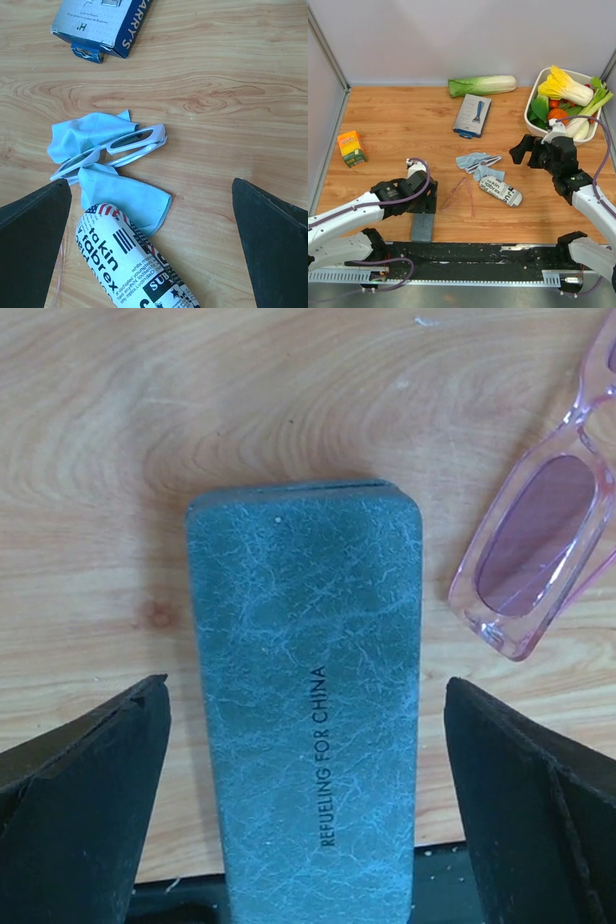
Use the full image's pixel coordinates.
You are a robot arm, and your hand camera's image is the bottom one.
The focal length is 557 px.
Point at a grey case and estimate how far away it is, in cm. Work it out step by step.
Pixel: (308, 694)
Opposite edges: (203, 702), (419, 702)
Apparent size = 419 − 203 = 216 px
Real size ≈ 6.5 cm
Depth = focal length × real size / apparent size = 557 × 6.5 / 216 = 16.8 cm
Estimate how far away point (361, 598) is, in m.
0.156
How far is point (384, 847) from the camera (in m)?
0.188
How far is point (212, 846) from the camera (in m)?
0.227
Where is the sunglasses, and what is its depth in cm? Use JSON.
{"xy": [543, 539], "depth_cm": 19.2}
